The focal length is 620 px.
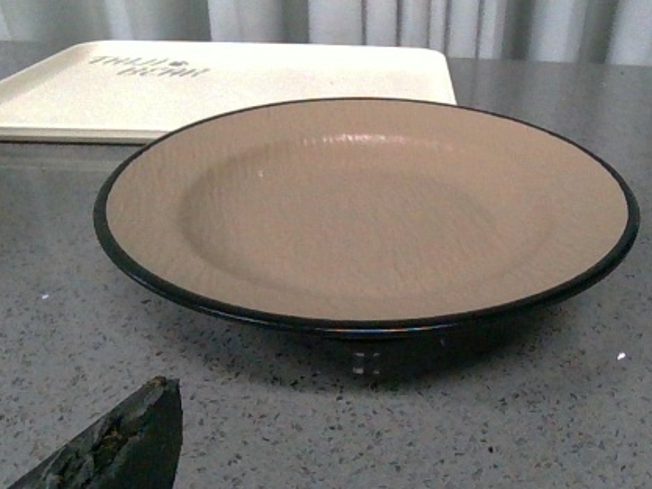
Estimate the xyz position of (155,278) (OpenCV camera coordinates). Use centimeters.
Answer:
(-5.5, 1.1, 20.5)

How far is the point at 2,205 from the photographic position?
36.9 centimetres

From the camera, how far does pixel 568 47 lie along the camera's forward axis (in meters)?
0.656

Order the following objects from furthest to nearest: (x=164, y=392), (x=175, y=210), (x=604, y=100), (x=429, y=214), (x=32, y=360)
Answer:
(x=604, y=100), (x=429, y=214), (x=175, y=210), (x=32, y=360), (x=164, y=392)

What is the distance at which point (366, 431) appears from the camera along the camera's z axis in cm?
20.7

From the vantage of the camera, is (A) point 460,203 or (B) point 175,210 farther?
(A) point 460,203

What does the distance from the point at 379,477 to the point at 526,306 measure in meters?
0.070

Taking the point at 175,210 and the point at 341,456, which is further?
the point at 175,210

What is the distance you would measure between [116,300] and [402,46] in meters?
0.517

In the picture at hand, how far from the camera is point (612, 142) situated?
45.4 cm

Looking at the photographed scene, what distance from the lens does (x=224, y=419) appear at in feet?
0.705

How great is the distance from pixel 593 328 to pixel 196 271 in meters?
0.163

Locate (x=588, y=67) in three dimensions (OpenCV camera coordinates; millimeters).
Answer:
(279, -188, 645)

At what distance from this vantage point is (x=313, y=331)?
17.8cm

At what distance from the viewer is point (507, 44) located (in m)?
0.678

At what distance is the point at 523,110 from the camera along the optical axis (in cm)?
52.6

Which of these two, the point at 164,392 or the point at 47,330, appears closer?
the point at 164,392

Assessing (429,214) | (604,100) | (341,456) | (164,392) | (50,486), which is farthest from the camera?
(604,100)

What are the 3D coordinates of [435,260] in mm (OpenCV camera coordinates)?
(47, 7, 266)

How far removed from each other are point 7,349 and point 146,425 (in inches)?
7.57

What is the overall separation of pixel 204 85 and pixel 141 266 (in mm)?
405

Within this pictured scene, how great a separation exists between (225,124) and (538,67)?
43.6 cm

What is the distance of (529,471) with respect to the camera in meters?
0.190
